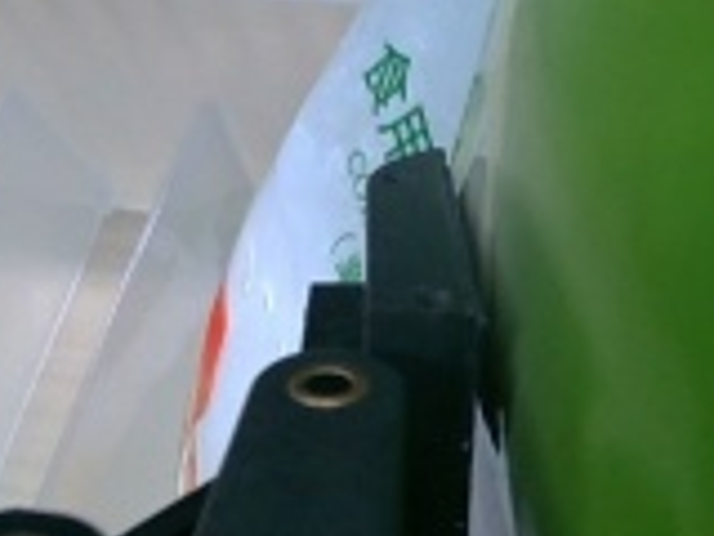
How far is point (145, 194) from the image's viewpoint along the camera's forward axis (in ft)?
0.92

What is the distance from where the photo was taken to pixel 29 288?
0.26 metres

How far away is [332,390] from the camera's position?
75mm

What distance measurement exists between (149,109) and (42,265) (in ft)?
0.18

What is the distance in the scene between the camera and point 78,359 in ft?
0.90

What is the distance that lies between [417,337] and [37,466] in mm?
208

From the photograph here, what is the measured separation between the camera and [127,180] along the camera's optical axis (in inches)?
10.86

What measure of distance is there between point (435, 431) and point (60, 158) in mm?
203

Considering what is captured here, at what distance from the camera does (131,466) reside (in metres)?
0.26

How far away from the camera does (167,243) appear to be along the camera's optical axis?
10.21 inches

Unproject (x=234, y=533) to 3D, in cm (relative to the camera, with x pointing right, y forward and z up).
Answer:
(-0.7, 6.0, -1.6)

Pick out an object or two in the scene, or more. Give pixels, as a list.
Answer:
- pouch (662, 87)

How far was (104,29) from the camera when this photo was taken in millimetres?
218

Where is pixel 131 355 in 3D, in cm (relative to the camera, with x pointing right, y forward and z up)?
(-6.2, 27.2, -2.3)
